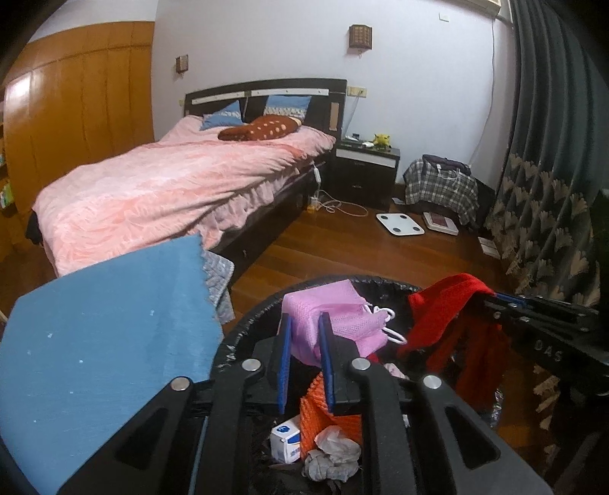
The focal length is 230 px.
| nearer to lens (pixel x=443, y=227 / pixel x=281, y=386) | pixel x=281, y=386 |
| pixel x=173, y=104 behind pixel x=340, y=232 (depth) (m) | 0.75 |
| pixel x=313, y=297 or pixel x=428, y=123 farther away | pixel x=428, y=123 |
